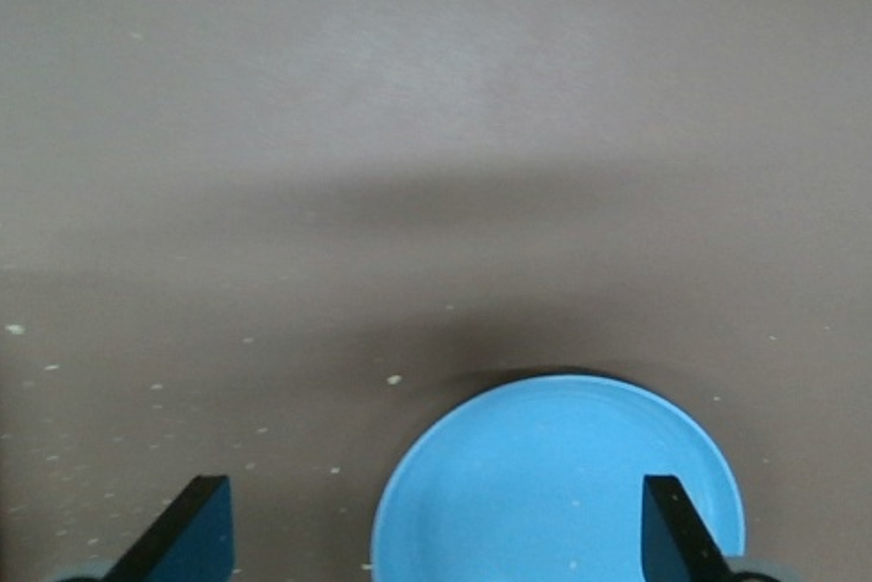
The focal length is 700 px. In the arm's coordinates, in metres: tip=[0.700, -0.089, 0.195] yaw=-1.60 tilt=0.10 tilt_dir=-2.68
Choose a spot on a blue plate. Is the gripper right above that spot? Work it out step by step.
Blue plate: at (506, 523)
Going straight down, the gripper lands at: (444, 276)
Gap right in the image ≈ 0.030 m
Gap up in the image ≈ -0.139 m
Image right, in the arm's axes = (cos(yaw), sin(yaw)) = (cos(-1.60), sin(-1.60)) = (-0.029, -1.000)
Image up, in the arm's axes = (-sin(yaw), cos(yaw)) = (1.000, -0.029)
Move = gap right · image right + gap up · image up = 0.030 · (-0.029, -1.000) + (-0.139) · (1.000, -0.029) = (-0.140, -0.026) m
Goal = tip + move = (0.700, -0.089) + (-0.140, -0.026) = (0.560, -0.115) m
Distance to move = √((-0.140)² + (-0.026)²) = 0.142 m
Lined up (within 0.02 m)? 0.142 ≥ 0.02, so no
